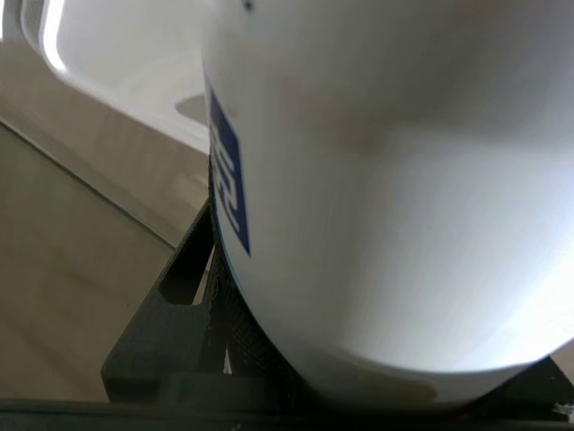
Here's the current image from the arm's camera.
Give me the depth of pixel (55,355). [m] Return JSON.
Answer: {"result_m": 0.900}
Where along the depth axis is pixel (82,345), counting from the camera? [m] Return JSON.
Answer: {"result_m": 0.864}
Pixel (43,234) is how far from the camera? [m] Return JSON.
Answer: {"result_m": 0.760}
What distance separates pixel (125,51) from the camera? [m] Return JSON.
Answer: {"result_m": 0.265}
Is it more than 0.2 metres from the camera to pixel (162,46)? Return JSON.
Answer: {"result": true}
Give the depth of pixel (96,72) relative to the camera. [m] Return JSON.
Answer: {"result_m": 0.275}
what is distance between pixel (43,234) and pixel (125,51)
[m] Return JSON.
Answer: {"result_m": 0.639}
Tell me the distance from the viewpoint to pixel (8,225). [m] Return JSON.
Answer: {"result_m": 0.774}
